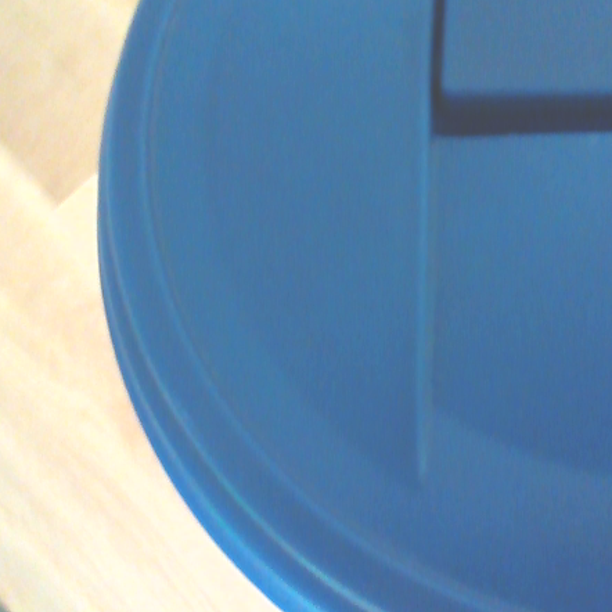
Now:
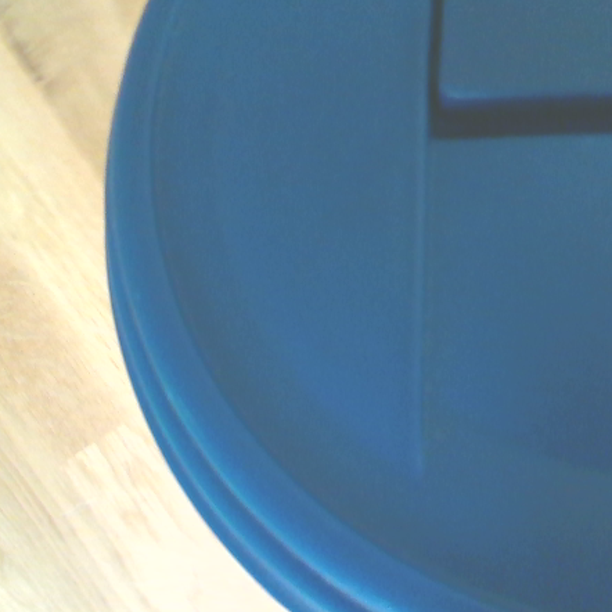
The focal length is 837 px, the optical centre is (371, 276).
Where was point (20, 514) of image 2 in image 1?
out of view
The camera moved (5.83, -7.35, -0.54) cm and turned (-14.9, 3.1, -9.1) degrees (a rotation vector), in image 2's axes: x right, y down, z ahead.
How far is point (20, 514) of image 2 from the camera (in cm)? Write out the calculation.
Match in image 1: out of view, so can't triangulate
Depth by eye ≈ 41.6 cm
